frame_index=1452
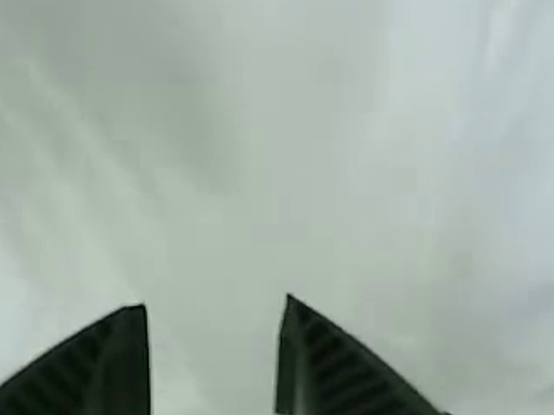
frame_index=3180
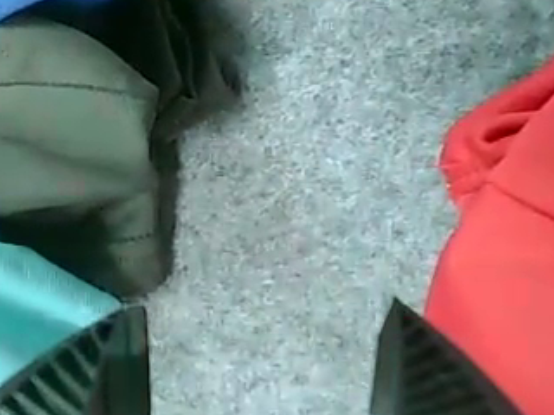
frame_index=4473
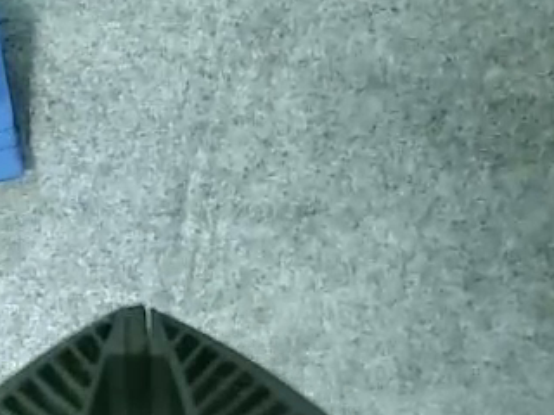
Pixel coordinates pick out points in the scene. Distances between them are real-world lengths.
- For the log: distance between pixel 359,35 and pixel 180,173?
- 0.076 m
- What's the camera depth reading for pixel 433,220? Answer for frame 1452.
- 0.171 m
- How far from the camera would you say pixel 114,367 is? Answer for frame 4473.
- 0.113 m
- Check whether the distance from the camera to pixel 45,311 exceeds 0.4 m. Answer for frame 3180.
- No
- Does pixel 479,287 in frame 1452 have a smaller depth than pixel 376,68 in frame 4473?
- Yes
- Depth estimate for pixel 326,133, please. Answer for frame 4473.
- 0.267 m
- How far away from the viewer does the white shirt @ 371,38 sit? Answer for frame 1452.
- 0.154 m
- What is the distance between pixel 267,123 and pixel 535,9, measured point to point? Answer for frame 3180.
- 0.071 m
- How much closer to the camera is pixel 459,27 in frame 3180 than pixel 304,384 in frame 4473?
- 0.072 m
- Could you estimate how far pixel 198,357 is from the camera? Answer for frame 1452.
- 0.179 m
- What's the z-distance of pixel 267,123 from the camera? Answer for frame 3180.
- 0.216 m
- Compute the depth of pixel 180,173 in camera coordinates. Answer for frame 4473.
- 0.266 m
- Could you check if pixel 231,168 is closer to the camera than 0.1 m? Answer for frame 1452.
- No
